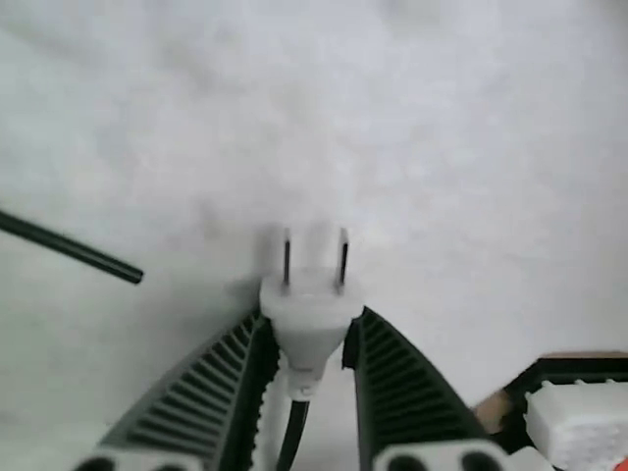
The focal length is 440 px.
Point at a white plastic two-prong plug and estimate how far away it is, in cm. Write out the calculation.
Pixel: (310, 304)
Endpoints: (271, 322), (362, 300)
Apparent span = sqrt((362 - 271)**2 + (322 - 300)**2) = 94 px
Real span ~ 2.4 cm
Depth = focal length * real span / apparent span = 440 * 2.4 / 94 = 11.2 cm
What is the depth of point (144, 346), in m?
0.127
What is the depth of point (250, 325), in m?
0.118
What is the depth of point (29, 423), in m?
0.134
